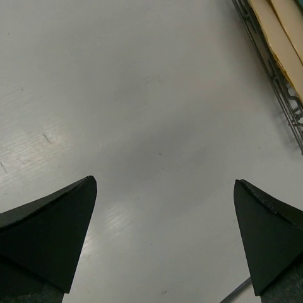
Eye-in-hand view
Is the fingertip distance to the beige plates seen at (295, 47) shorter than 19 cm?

No.

